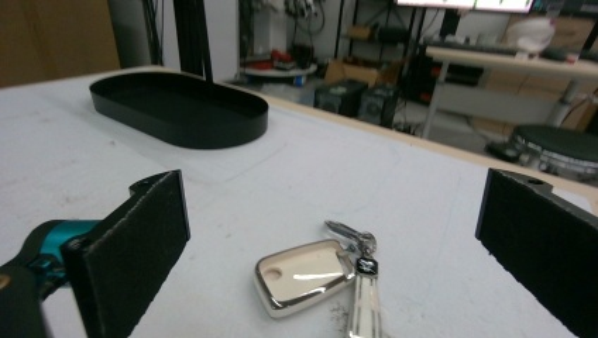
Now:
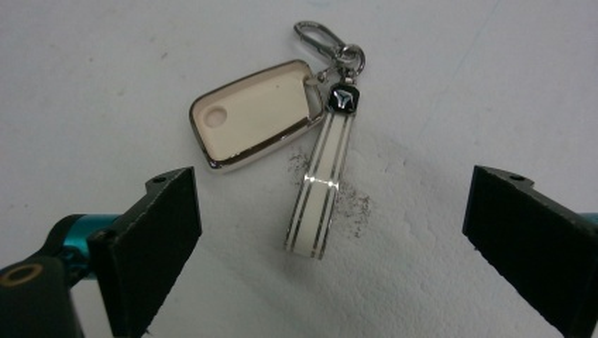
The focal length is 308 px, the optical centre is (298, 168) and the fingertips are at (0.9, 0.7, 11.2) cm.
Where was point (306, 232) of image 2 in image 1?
out of view
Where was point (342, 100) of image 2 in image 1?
[366, 267]
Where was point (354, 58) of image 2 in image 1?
[369, 240]
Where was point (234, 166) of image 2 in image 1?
[290, 310]
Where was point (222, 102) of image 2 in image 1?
[278, 264]
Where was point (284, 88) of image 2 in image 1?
[323, 257]
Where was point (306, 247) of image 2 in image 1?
out of view
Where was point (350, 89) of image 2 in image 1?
[370, 260]
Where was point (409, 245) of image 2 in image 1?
out of view
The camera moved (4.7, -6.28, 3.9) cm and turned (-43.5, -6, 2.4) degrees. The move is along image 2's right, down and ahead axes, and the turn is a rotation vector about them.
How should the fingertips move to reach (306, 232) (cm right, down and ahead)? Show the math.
Same point in image 1: out of view, so can't triangulate
Depth by eye ≈ 13.6 cm
Right of the camera = (x - centre x) · depth / focal length = (306 - 298) · 13.6 / 308 = 0.4 cm
Down from the camera = (y - centre y) · depth / focal length = (232 - 168) · 13.6 / 308 = 2.8 cm
Offset = (right, down, depth) - fingertips = (0.4, 2.8, 13.6) - (0.9, 0.7, 11.2) = (-0.5, 2.1, 2.4) cm
Would the fingertips close on that exact spot? no
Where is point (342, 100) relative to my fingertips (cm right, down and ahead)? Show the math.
Same point in image 1: (366, 267)
Lens distortion: small
With the camera's turn undone = (366, 267) rotated by (43.5, 6, -2.4) degrees = (407, 15)
Shift in y = 15 - 100 = -85 px
Pixels from centre = 15 - 168 = -153 px
Depth = (focal length · move down - pixels from centre · move ahead) / shift = (308 · (-6.28) - (-153) · 3.9) / (-85) = (-1934.24 - (-596.7)) / (-85) = -1337.54 / (-85) = 15.7 cm
Right of the camera = (x - centre x) · depth / focal length = (342 - 298) · 15.7 / 308 = 2.2 cm
Down from the camera = (y - centre y) · depth / focal length = (100 - 168) · 15.7 / 308 = -3.5 cm
Offset = (right, down, depth) - fingertips = (2.2, -3.5, 15.7) - (0.9, 0.7, 11.2) = (1.3, -4.2, 4.5) cm
Would the fingertips close on that exact spot? no
